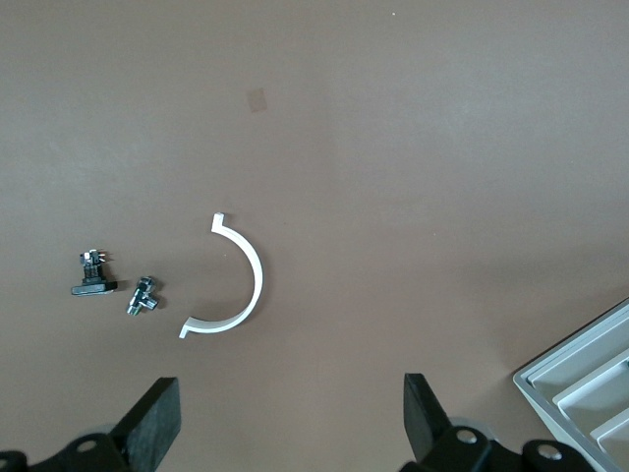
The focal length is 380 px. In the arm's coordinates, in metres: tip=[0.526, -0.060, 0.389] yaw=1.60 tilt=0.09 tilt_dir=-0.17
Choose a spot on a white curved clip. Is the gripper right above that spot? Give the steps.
White curved clip: at (195, 324)
Going straight down, the gripper lands at: (315, 235)
Gap right in the image: about -0.182 m
Gap up in the image: about -0.128 m
Image right, in the arm's axes = (cos(yaw), sin(yaw)) = (cos(1.60), sin(1.60)) = (-0.029, 1.000)
Image up, in the arm's axes = (-sin(yaw), cos(yaw)) = (-1.000, -0.029)
Move = gap right * image right + gap up * image up = -0.182 * (-0.029, 1.000) + (-0.128) * (-1.000, -0.029) = (0.133, -0.178) m
Goal = tip + move = (0.526, -0.060) + (0.133, -0.178) = (0.659, -0.238) m
Distance to move = sqrt(0.133^2 + (-0.178)^2) = 0.222 m
Lined up (within 0.02 m)? 0.222 >= 0.02, so no
